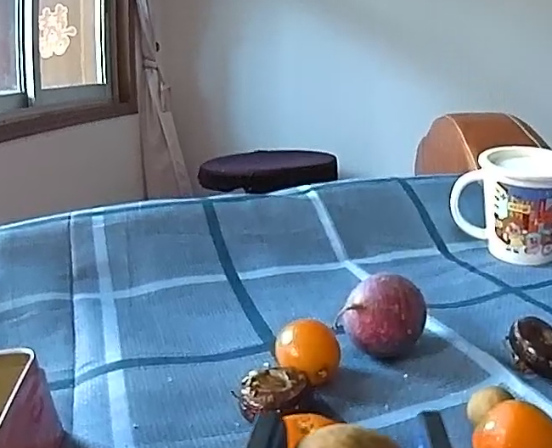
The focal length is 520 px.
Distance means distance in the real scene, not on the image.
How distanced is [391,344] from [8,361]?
215 millimetres

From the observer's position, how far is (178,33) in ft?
8.456

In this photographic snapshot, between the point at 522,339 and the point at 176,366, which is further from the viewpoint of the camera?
the point at 176,366

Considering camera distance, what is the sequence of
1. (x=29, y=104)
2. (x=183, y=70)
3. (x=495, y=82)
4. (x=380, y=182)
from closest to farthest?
(x=380, y=182) < (x=29, y=104) < (x=495, y=82) < (x=183, y=70)

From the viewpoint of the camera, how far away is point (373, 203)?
0.511 meters

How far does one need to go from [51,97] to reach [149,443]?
192.0 cm

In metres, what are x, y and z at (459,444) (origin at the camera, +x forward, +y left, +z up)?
(0.217, -0.085, -0.103)

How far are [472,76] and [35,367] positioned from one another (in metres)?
2.504

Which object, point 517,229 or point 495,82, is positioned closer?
point 517,229

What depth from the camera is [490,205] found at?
45.8cm

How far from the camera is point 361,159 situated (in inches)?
101.45

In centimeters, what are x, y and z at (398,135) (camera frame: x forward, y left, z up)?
(250.3, -59.6, 44.9)

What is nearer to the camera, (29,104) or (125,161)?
(29,104)

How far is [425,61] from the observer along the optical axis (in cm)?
237.9

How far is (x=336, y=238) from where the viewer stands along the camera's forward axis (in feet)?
1.560

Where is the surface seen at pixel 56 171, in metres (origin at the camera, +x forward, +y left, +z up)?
(1.813, 0.820, 0.212)

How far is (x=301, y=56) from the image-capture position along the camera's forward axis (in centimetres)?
250.1

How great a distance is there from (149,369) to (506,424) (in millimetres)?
205

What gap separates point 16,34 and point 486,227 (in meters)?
1.806

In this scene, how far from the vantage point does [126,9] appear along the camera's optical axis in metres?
2.245

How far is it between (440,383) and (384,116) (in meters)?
2.352

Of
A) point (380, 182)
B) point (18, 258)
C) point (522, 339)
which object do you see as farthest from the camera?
point (380, 182)

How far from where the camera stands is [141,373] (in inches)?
11.56
